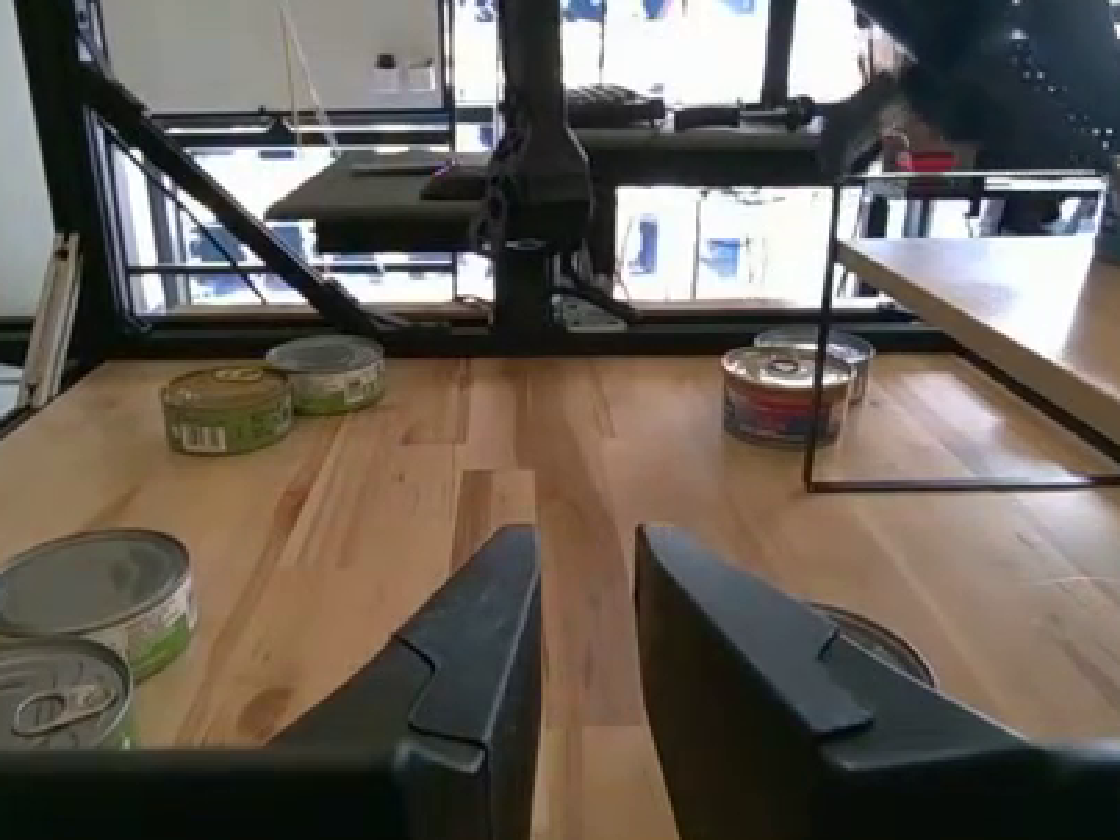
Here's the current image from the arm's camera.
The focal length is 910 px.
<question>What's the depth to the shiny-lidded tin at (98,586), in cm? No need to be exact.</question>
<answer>38</answer>
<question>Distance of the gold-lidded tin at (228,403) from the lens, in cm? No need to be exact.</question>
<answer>58</answer>
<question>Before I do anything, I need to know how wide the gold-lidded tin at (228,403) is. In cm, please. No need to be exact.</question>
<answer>8</answer>
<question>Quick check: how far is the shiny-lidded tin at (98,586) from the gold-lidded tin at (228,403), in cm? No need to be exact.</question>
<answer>21</answer>
